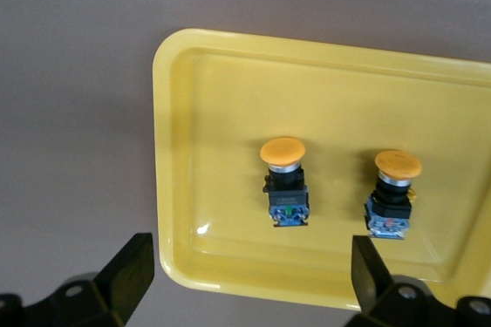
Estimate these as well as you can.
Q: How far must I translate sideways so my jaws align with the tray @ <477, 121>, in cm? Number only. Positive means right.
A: +18.7
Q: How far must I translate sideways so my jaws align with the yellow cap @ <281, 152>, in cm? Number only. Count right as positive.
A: +1.4
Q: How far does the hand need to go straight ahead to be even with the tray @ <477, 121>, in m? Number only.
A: 0.136
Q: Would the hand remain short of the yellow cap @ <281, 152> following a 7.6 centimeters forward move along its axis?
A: yes
